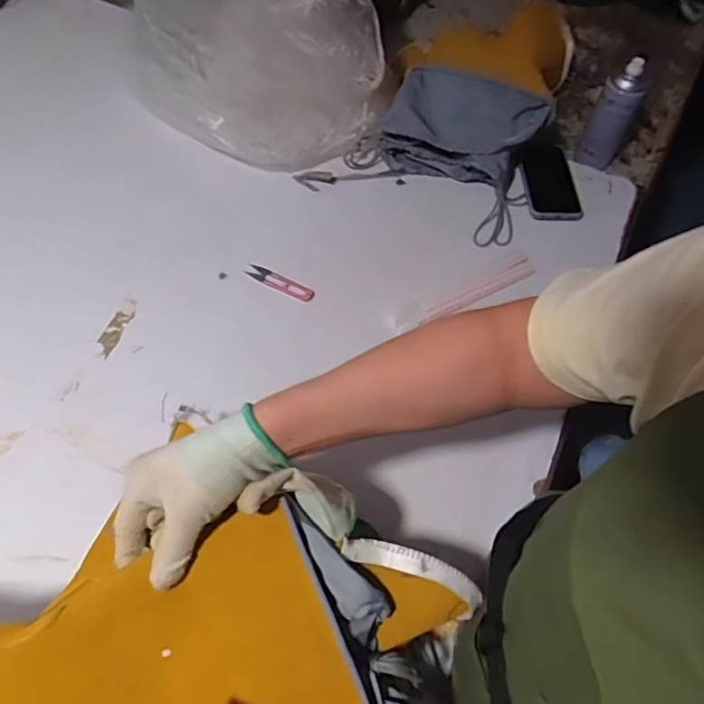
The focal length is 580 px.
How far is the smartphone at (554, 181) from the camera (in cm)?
87.4
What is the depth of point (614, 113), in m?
0.917
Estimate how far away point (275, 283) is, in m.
0.786
